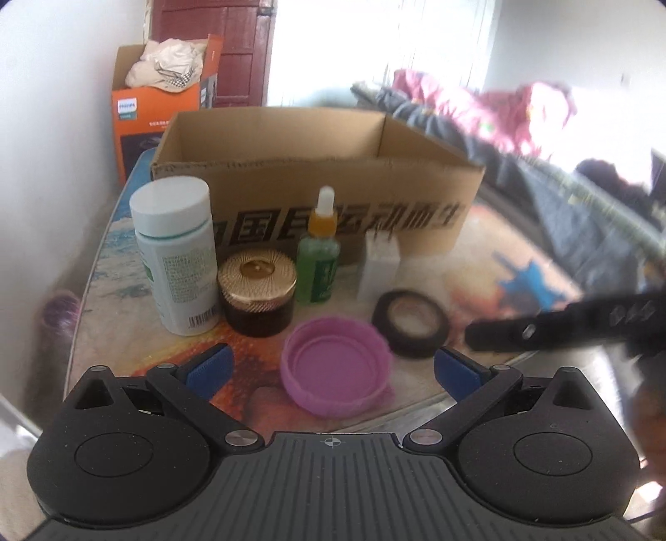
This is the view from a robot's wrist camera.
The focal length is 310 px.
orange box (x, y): column 158, row 108
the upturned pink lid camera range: 7.8 inches.
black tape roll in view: True.
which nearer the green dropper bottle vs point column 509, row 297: The green dropper bottle.
